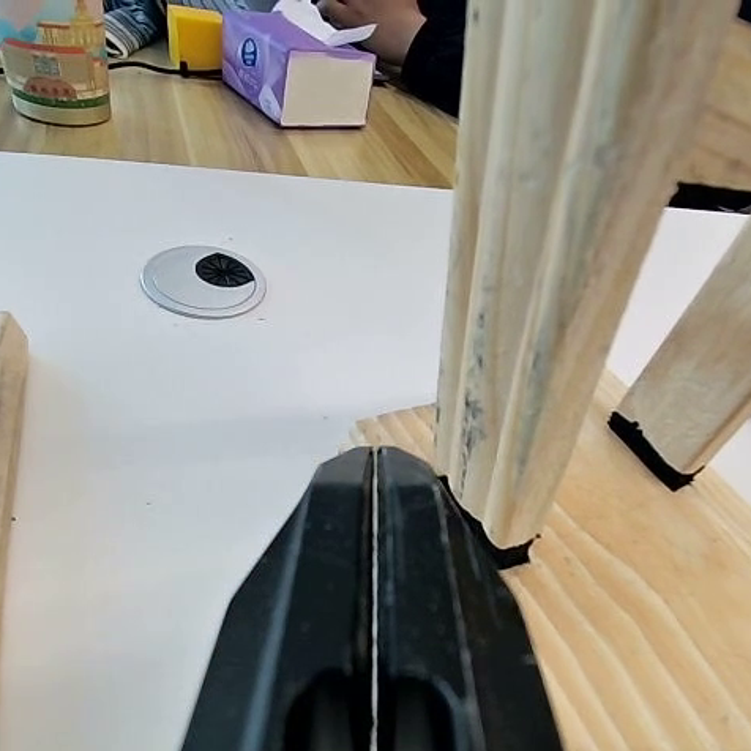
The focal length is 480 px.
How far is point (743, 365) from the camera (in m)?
0.156
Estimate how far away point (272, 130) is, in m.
0.416
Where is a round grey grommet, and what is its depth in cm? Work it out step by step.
Location: (199, 283)
Edge pixels: (141, 282), (264, 282)
Size in the image = 264 - 141 = 123 px
Physical size: about 6.0 cm
Distance from the camera = focal length * physical size / size in the image = 480 * 6.0 / 123 = 23.4 cm
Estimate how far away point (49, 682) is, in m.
0.122
